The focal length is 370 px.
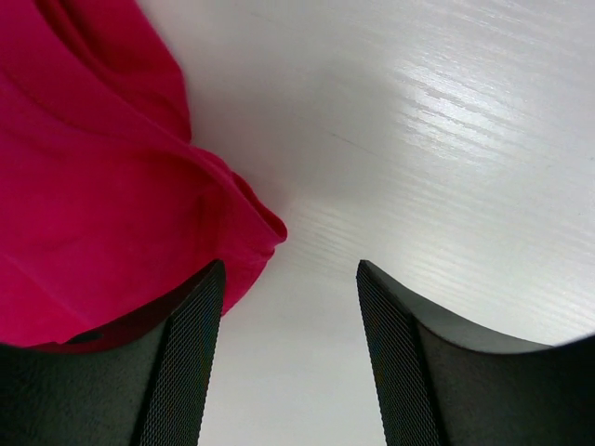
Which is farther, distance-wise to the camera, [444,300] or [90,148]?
[444,300]

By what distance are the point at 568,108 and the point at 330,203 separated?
10.6 centimetres

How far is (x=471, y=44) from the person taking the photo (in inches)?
5.57

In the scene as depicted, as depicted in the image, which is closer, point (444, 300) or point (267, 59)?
point (267, 59)

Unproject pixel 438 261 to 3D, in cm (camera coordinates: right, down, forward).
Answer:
(7.0, 1.8, 18.3)

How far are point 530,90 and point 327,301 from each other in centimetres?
13.6

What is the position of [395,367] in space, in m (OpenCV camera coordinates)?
(0.026, 0.038, 0.098)

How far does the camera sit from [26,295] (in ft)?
0.631

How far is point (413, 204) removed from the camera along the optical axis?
0.172m

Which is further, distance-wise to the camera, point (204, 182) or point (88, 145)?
point (204, 182)

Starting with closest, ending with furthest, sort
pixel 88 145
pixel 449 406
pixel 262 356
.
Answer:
pixel 449 406 → pixel 88 145 → pixel 262 356

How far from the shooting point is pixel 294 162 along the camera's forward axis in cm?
17.0

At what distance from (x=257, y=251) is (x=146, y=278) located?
54 mm

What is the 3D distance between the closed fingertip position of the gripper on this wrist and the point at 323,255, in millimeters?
44

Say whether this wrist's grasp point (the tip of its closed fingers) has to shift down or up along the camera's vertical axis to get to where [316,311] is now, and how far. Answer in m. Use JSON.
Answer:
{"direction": "down", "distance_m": 0.031}

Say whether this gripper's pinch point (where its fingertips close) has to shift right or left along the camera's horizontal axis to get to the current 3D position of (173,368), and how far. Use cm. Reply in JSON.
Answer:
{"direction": "left", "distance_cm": 2.7}

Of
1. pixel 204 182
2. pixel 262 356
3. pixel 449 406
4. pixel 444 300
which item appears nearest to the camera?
pixel 449 406

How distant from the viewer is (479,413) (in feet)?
0.190

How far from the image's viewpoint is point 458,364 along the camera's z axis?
0.195 ft

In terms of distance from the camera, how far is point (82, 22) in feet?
0.438

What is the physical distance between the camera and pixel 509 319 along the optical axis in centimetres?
19.2

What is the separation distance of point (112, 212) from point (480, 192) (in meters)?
0.164

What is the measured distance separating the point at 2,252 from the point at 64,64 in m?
0.102

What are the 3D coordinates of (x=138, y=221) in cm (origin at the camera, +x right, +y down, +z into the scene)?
(-7.1, -0.2, 16.1)

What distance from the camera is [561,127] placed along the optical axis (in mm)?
150

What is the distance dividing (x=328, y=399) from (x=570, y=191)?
179 mm

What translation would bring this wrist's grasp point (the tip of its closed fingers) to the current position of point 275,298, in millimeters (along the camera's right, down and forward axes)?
(-9, 23, 56)
